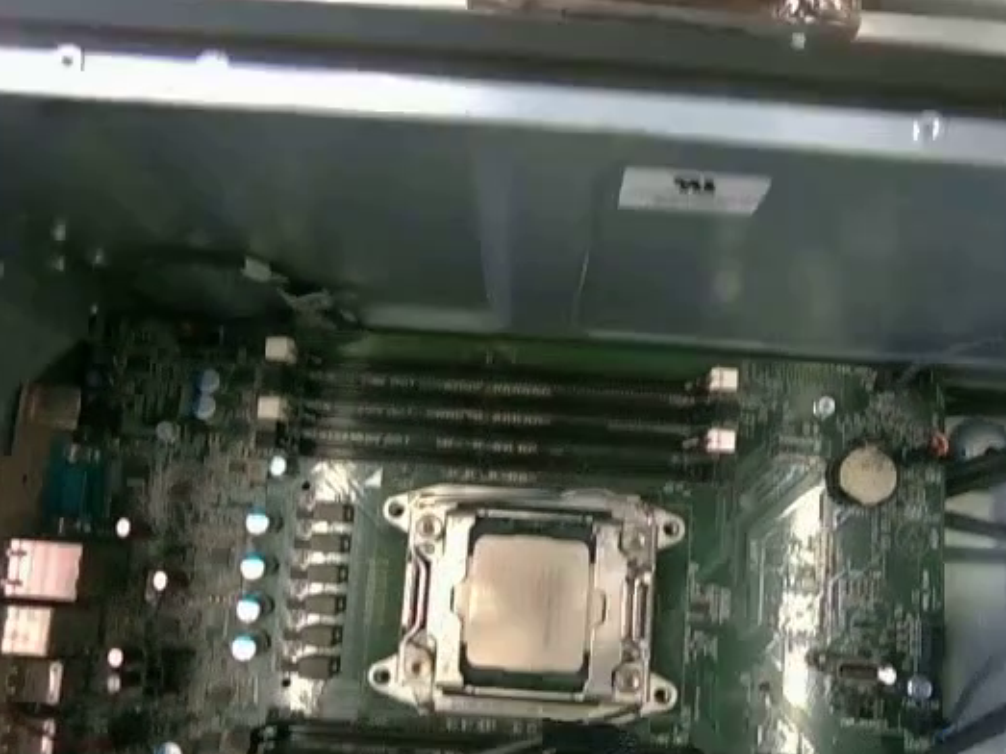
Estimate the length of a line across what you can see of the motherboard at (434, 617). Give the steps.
True size: about 29.0 cm
Endpoints: (100, 617), (941, 617)
Apparent size = 941 - 100 = 841 px
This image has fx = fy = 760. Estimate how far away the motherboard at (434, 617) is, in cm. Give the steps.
Distance from the camera = focal length * true size / apparent size = 760 * 29.0 / 841 = 26.2 cm
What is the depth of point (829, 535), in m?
0.266
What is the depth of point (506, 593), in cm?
25.3
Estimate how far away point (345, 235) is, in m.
0.202
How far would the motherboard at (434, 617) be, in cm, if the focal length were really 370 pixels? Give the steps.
Distance from the camera = focal length * true size / apparent size = 370 * 29.0 / 841 = 12.8 cm
